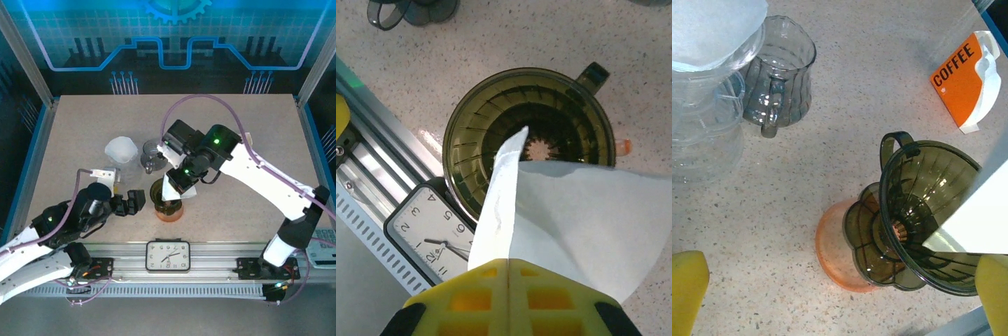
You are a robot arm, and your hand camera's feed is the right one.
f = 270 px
the white paper filter located at x=690, y=29 in-plane end effector correction: 81 mm left, 73 mm up
forward end effector travel left to the white paper filter located at x=690, y=29: 92 mm
